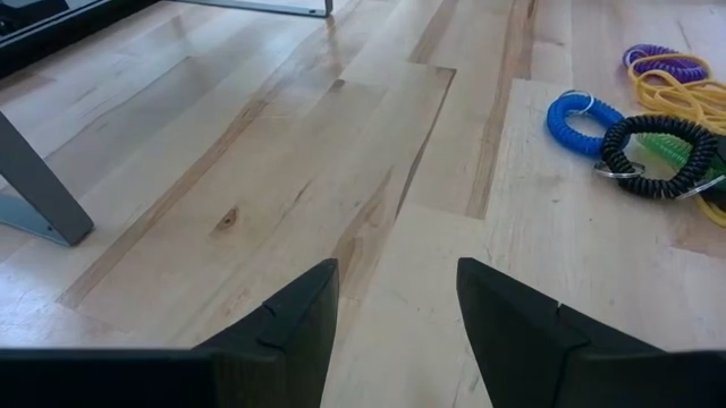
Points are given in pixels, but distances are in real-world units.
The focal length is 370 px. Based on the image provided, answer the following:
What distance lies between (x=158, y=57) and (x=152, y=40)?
0.135ft

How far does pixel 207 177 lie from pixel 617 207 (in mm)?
227

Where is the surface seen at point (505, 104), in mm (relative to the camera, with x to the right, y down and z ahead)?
(98, -73, 257)

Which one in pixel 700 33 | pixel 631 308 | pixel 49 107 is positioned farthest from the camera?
pixel 700 33

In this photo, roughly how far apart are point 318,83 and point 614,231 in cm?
22.0

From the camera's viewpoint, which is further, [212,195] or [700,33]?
[700,33]

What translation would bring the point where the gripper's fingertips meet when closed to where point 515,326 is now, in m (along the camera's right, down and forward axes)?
(0.020, 0.005, -0.036)

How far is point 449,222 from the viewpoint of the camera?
187 mm

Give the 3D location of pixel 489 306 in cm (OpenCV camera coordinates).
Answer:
(2.9, 2.3, 8.5)

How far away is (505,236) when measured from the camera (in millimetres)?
180

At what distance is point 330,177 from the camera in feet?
0.695

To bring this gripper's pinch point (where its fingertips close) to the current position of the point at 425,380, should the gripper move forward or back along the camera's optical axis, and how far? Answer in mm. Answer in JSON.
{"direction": "forward", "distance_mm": 26}

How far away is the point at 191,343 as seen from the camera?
5.77 inches

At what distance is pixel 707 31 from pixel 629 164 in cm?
25.3

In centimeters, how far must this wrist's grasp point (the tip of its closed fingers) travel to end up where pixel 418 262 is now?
6.4

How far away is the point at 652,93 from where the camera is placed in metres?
0.250

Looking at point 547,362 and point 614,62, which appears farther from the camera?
point 614,62

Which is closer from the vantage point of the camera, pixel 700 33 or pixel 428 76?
pixel 428 76

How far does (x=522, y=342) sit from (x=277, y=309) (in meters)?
0.048

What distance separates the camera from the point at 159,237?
18.5cm

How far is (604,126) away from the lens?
9.25 inches

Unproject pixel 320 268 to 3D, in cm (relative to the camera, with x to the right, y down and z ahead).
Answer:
(-1.2, 1.6, 9.7)

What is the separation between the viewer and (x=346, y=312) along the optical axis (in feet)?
0.509

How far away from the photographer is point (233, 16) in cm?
38.2

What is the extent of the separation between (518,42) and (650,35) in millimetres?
121

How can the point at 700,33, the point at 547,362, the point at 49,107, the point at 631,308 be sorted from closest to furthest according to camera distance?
the point at 547,362 < the point at 631,308 < the point at 49,107 < the point at 700,33

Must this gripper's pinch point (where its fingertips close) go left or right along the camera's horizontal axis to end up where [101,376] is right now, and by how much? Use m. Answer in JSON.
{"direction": "left", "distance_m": 0.036}
